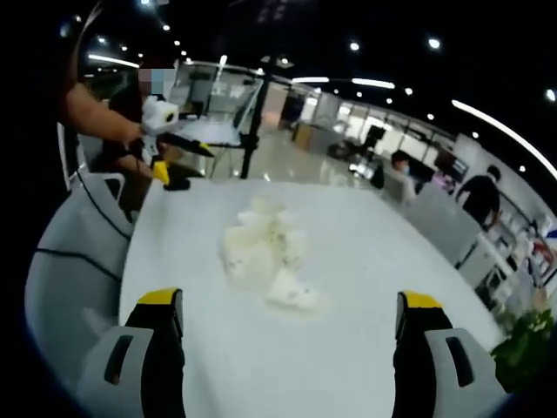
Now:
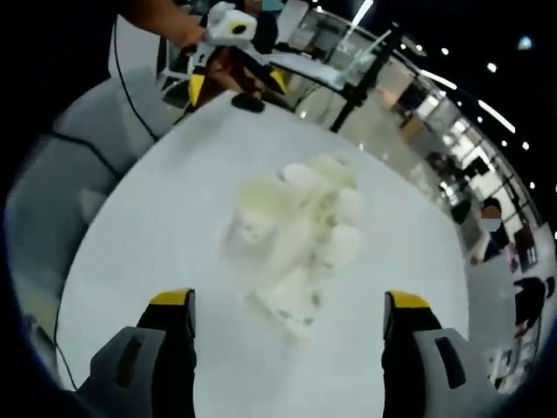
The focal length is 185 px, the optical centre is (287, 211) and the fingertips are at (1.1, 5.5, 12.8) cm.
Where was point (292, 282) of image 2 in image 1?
[282, 277]
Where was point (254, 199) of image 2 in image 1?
[232, 244]
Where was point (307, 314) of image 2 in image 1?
[304, 287]
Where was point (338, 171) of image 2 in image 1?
[268, 204]
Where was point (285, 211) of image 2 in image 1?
[252, 243]
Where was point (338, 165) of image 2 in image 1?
[266, 200]
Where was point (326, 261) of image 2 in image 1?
[293, 257]
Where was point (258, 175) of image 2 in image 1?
[221, 230]
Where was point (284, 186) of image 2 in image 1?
[245, 228]
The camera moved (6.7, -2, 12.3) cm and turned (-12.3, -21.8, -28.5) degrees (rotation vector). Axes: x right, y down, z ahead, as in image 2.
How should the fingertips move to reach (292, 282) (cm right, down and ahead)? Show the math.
Match in image 1: (282, 277)
Lens distortion: too large to triangulate
Estimated depth ≈ 21.4 cm
Right of the camera ≈ 0.6 cm
Down from the camera ≈ 8.7 cm
From the fingertips = (right, down, depth) - fingertips = (0.6, 8.7, 21.4) - (1.1, 5.5, 12.8) = (-0.5, 3.2, 8.6) cm
Is that point where the fingertips would close? no
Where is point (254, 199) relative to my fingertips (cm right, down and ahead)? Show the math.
Match in image 1: (232, 244)
Lens distortion: small
With the camera's turn undone = (232, 244) rotated by (12.3, 21.8, 28.5) degrees = (303, 193)
Parallax in x = 303 - 254 = 49 px
Pixels from centre = 303 - 287 = 16 px
Depth = (focal length × move right - pixels from centre × move ahead) / parallax = (185 × 6.7 - 16 × 12.3) / 49 = (1239.5 - 196.8) / 49 = 1042.7 / 49 = 21.3 cm
Right of the camera = (x - centre x) × depth / focal length = (254 - 287) × 21.3 / 185 = -3.8 cm
Down from the camera = (y - centre y) × depth / focal length = (199 - 211) × 21.3 / 185 = -1.4 cm
From the fingertips = (right, down, depth) - fingertips = (-3.8, -1.4, 21.3) - (1.1, 5.5, 12.8) = (-4.9, -6.9, 8.5) cm
Is that point where the fingertips would close? no
